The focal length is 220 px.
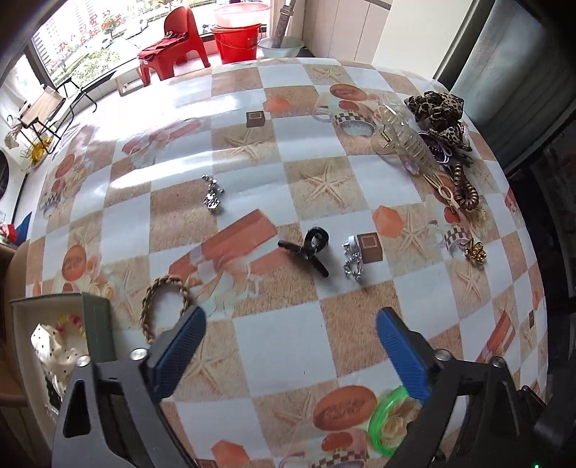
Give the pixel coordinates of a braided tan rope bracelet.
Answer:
(164,306)

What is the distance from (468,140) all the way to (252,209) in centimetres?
33.4

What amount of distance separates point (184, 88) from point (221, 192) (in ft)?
0.64

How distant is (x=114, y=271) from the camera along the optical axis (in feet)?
0.51

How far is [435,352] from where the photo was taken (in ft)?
0.21

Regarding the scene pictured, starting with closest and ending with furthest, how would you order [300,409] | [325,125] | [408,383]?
[408,383] → [300,409] → [325,125]

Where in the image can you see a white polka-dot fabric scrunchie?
(54, 345)

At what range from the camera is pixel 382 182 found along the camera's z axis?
0.20 meters

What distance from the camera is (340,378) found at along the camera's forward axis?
0.14 metres

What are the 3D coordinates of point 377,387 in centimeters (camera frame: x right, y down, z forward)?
(7.0, 11.4, 14.3)

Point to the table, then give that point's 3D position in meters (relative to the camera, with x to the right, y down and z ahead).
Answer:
[274,334], at (-0.012, 0.065, 0.153)

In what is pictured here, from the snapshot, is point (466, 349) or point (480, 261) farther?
point (480, 261)

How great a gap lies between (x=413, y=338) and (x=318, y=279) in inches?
3.84

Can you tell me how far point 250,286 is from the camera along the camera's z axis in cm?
16.3

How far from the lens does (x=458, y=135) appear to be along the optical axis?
0.19 metres

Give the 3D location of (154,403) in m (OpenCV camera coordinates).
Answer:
(-0.040, 0.046, 0.044)

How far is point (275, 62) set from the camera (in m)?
0.25

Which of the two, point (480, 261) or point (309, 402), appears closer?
point (309, 402)

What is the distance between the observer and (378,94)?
0.800ft

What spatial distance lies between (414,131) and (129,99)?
0.40 m

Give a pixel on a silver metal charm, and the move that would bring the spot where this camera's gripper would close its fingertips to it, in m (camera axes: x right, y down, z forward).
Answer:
(352, 261), offset (0.049, -0.023, 0.041)
